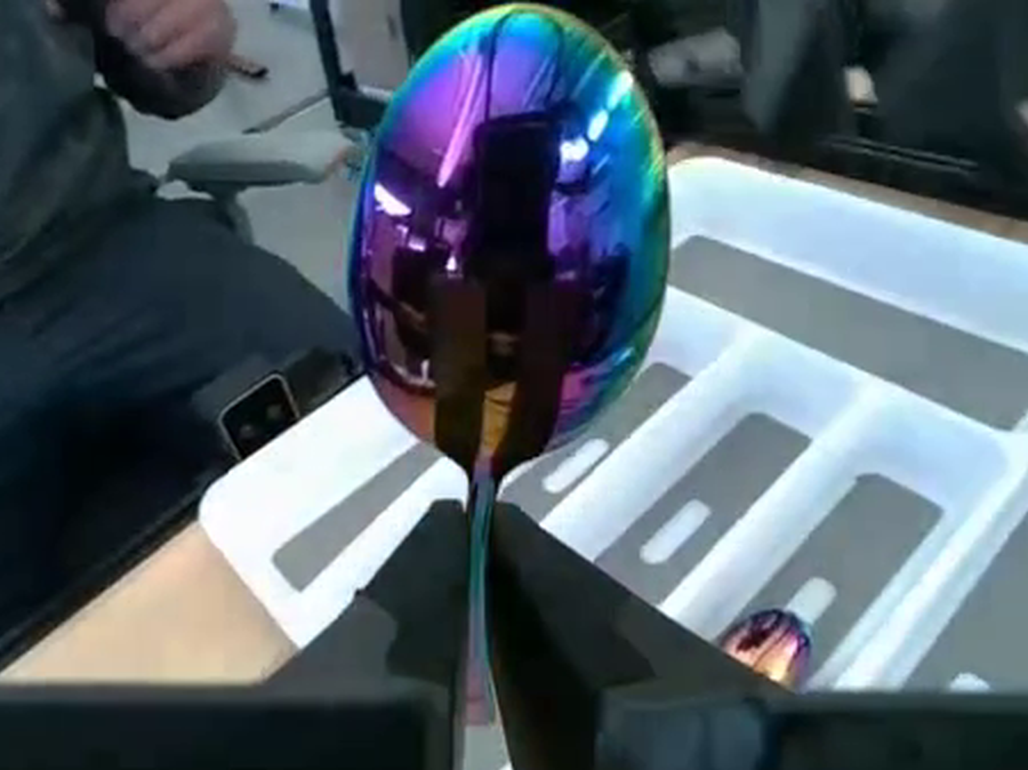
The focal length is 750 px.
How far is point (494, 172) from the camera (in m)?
0.086
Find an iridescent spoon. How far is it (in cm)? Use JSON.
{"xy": [510, 243], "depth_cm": 8.8}
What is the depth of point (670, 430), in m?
0.359
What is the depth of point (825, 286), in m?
0.425
